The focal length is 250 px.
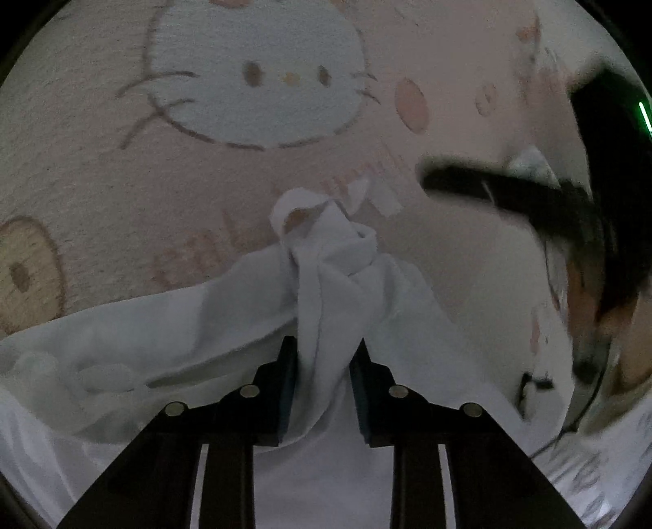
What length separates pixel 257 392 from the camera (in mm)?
66

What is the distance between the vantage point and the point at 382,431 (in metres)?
0.054

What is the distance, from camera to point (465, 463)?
1.64 inches

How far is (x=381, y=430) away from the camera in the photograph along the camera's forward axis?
0.054 metres

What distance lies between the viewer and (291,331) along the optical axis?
98 millimetres

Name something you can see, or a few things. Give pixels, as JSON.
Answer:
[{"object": "pink cartoon-cat blanket", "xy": [122, 183]}, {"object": "white garment", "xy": [326, 260]}]

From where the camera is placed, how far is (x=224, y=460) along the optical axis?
0.044 meters

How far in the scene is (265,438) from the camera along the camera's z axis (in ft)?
0.175

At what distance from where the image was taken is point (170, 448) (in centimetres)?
4.3
